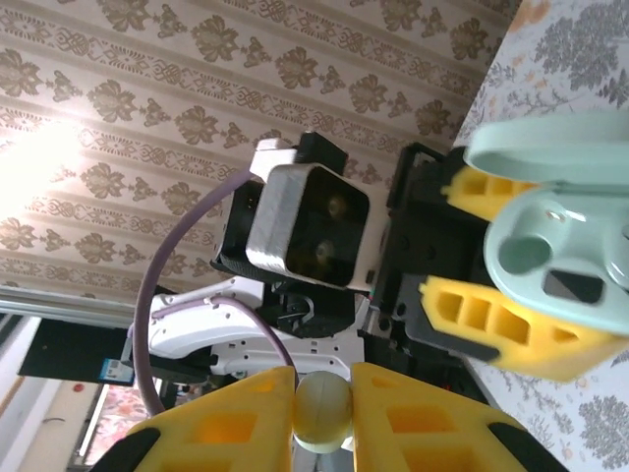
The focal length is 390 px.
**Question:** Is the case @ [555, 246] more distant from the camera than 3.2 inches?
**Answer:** Yes.

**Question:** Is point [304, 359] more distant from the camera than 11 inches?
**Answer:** Yes.

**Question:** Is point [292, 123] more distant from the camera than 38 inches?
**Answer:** No.

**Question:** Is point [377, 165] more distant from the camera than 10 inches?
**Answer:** Yes.

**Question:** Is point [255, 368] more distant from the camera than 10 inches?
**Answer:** Yes.

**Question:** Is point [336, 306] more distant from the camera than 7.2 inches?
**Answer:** Yes.

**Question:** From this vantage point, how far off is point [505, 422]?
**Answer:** ~2.5 inches.

